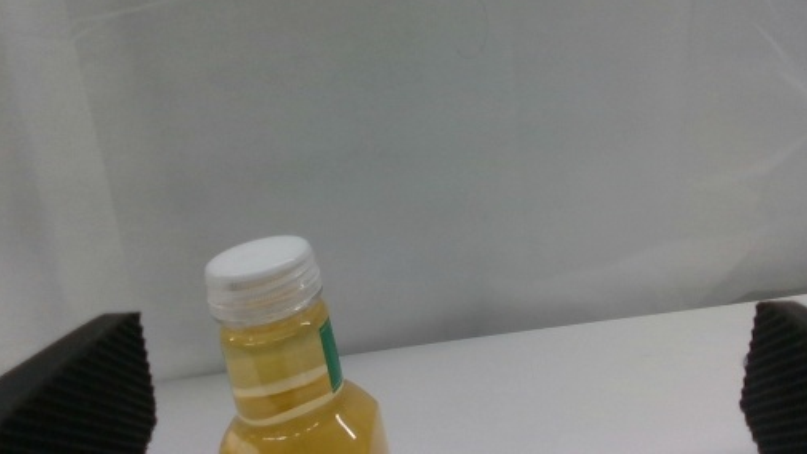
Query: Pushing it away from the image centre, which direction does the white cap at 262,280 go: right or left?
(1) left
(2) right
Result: 1
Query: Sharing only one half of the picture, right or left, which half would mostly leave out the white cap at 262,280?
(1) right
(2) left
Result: 1
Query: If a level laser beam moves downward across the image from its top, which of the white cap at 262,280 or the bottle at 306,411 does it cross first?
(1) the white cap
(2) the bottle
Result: 1
